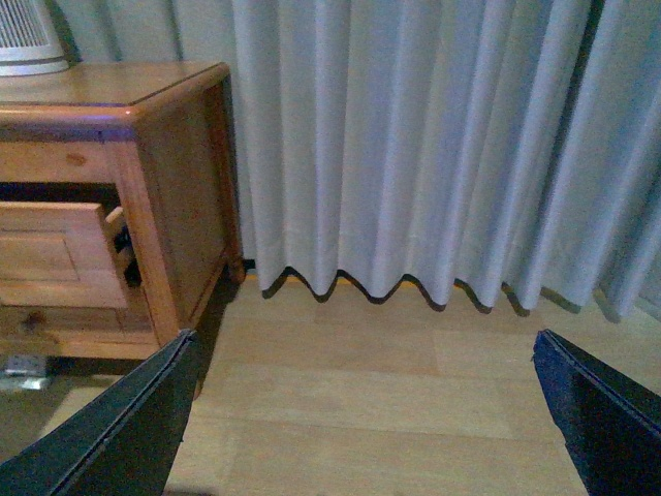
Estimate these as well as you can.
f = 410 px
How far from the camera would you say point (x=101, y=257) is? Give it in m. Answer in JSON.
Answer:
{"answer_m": 0.534}
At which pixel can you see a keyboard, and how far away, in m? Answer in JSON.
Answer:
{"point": null, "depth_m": null}
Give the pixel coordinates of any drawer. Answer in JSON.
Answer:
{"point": [52, 253]}
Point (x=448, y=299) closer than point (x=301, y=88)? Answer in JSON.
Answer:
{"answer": false}
